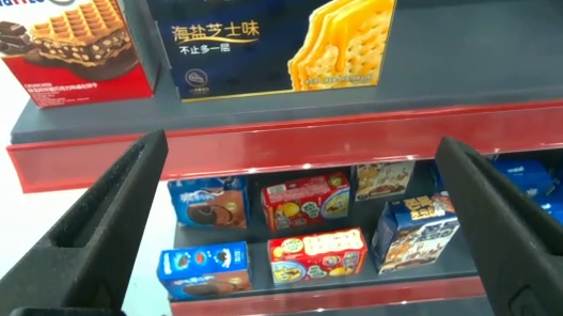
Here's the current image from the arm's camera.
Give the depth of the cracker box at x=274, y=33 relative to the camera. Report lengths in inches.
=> 9.0
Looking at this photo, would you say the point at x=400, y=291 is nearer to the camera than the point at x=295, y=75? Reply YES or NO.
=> NO.
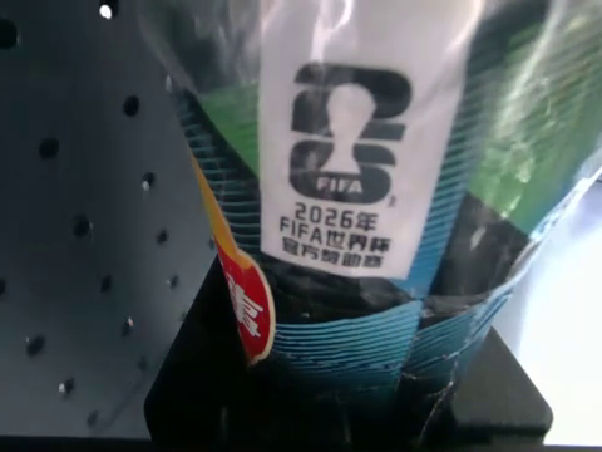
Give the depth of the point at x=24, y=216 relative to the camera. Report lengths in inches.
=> 3.5
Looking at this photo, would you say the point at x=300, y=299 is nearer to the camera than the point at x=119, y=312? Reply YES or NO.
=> YES.
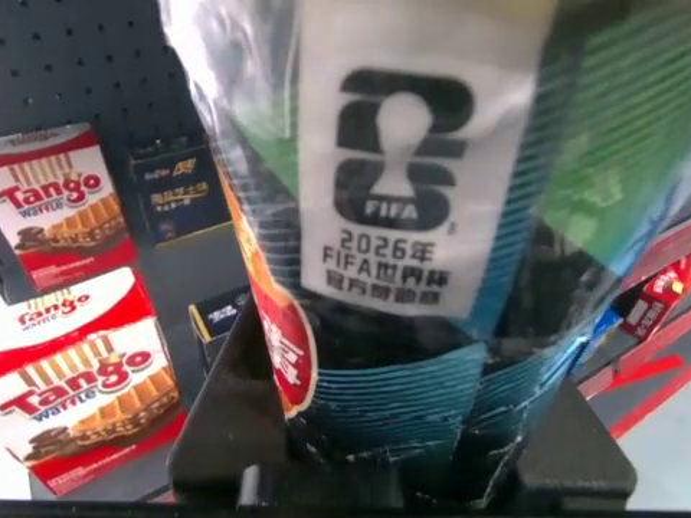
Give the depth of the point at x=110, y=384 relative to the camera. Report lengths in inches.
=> 10.9
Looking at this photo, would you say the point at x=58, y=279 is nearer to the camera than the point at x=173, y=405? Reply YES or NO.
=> NO.
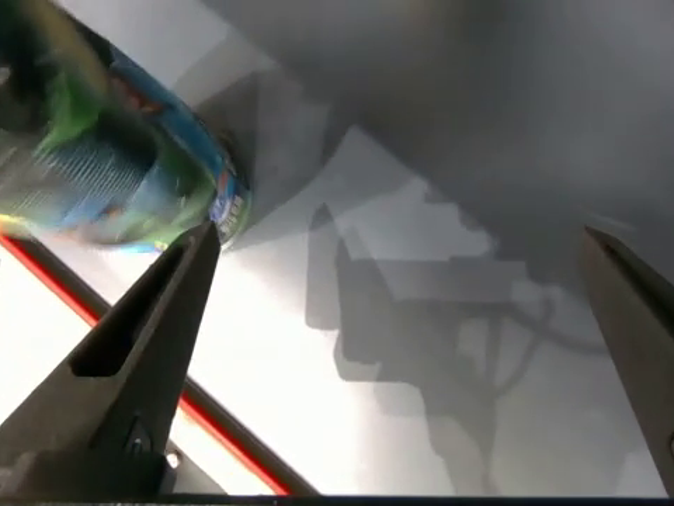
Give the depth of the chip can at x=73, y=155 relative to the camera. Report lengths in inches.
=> 4.1
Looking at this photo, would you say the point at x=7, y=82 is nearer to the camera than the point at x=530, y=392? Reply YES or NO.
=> YES.
